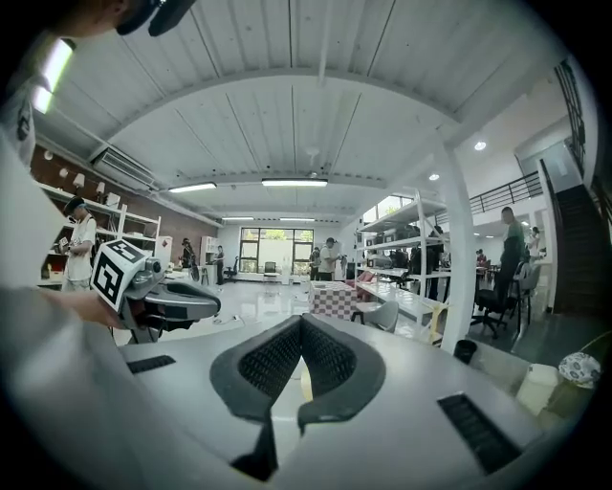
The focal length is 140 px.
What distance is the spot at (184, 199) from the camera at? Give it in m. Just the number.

3.65

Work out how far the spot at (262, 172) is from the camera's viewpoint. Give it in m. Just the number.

2.74

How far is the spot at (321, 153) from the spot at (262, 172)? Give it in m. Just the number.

1.28

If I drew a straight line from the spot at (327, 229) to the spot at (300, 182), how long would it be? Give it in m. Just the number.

3.27

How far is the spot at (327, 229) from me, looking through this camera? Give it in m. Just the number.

5.51

